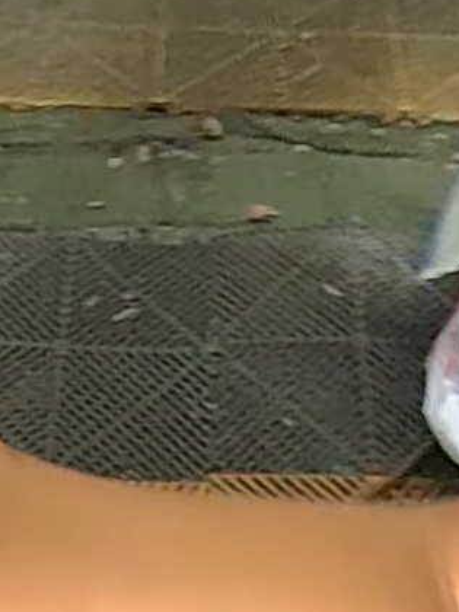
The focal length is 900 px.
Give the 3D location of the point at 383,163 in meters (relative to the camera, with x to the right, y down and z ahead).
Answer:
(0.240, -0.216, 1.522)

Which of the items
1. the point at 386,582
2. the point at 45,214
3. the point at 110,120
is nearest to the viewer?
the point at 386,582

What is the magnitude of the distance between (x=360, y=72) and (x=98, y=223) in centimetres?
60.7

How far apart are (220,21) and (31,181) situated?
0.494 metres

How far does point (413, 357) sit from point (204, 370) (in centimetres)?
27.0

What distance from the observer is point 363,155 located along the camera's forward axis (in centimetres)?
153.4

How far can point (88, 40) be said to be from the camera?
5.421 feet

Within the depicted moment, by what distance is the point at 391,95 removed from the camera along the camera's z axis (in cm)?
167.7

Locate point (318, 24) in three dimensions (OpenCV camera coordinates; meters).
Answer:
(0.147, -0.474, 1.690)

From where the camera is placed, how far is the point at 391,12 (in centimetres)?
173.6

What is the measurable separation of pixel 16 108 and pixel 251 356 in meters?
0.566

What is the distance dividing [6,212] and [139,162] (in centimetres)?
23.5

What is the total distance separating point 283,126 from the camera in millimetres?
1533

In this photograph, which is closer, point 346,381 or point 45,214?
point 346,381

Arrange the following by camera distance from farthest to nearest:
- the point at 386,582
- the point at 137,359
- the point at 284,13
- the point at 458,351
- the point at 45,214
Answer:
the point at 284,13 > the point at 45,214 > the point at 137,359 > the point at 458,351 > the point at 386,582

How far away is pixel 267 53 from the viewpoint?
1.657 metres

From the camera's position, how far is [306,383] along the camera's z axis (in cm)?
121.1

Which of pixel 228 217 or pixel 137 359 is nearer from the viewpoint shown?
pixel 137 359

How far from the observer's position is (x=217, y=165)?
148.1 cm

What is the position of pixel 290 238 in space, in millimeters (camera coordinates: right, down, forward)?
(87, -94, 1367)

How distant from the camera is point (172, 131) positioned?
1.499 metres

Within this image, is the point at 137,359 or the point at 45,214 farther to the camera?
the point at 45,214

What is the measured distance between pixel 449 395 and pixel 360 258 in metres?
0.341
